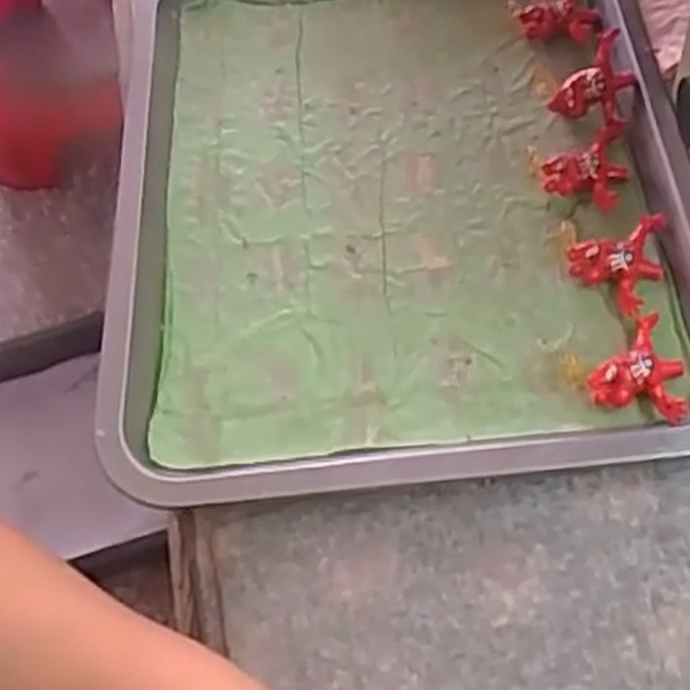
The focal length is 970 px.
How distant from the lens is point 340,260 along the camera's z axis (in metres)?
0.446

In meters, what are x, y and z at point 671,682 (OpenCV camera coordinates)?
(0.115, 0.116, 0.350)

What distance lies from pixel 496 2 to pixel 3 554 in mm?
363

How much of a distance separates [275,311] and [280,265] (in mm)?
24

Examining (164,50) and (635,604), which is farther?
(164,50)

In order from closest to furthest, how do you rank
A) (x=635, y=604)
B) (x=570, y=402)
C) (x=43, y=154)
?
1. (x=635, y=604)
2. (x=570, y=402)
3. (x=43, y=154)

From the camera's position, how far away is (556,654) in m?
0.357

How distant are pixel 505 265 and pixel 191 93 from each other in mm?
190

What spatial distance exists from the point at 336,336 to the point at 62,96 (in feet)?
3.723

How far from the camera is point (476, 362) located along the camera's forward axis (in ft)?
1.352

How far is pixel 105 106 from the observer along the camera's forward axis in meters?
1.395

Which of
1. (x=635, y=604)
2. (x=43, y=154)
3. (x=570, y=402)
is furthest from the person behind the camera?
(x=43, y=154)

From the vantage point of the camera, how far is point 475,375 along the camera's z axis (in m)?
0.409

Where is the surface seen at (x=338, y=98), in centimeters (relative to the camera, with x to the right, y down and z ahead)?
(-0.3, -12.7, 49.0)

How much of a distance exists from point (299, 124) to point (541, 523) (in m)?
0.231

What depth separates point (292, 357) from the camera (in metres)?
0.423

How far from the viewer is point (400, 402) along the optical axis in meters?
0.407

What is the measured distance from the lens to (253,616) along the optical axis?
0.378m

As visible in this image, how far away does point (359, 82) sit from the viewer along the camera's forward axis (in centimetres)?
49.5

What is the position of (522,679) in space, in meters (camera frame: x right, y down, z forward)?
(0.063, 0.116, 0.355)

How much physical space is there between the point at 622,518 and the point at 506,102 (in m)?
0.216

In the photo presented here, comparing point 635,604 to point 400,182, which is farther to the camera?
point 400,182
